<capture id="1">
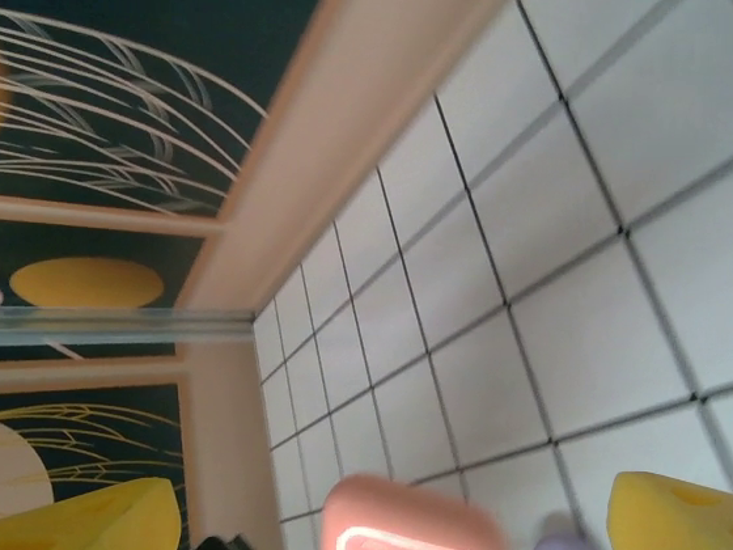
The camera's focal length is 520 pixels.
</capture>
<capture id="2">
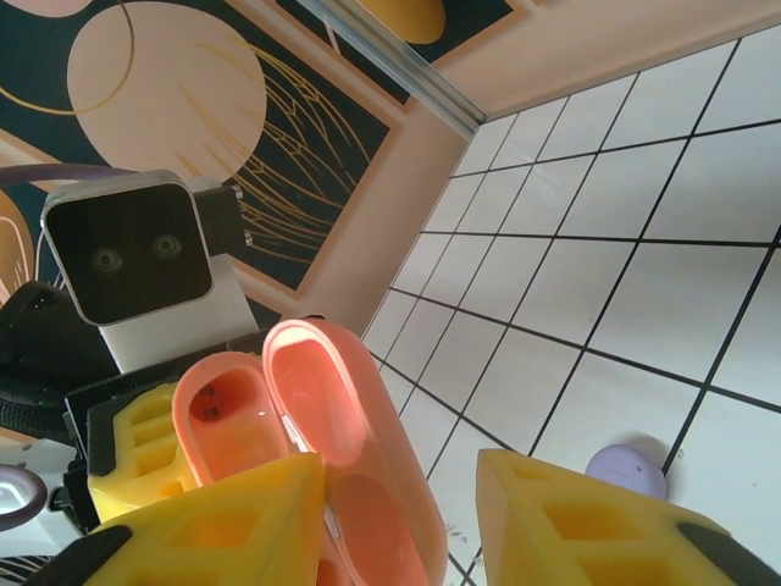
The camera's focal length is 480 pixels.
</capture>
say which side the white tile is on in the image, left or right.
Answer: right
